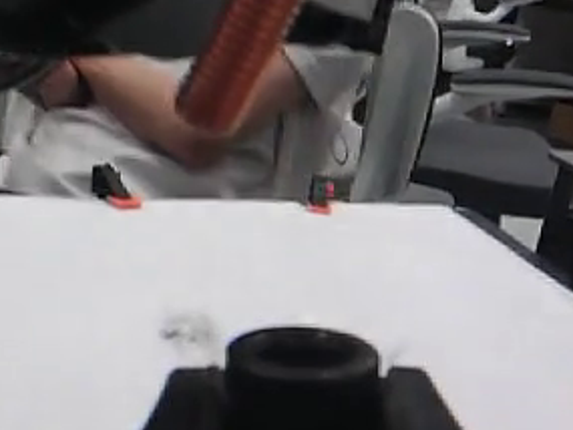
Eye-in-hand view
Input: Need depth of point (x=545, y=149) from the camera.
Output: 88.0 inches
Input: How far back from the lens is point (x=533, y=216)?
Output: 76.5 inches
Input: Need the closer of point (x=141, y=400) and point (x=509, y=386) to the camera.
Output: Point (x=141, y=400)
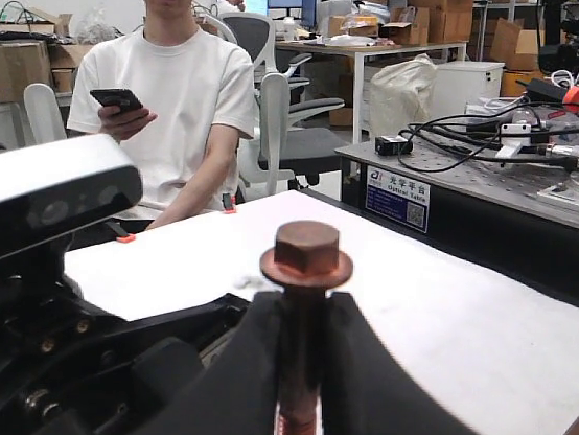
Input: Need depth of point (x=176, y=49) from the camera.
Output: 47.4 inches
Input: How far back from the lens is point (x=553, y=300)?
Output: 19.0 inches
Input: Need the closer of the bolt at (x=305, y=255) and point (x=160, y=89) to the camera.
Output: The bolt at (x=305, y=255)
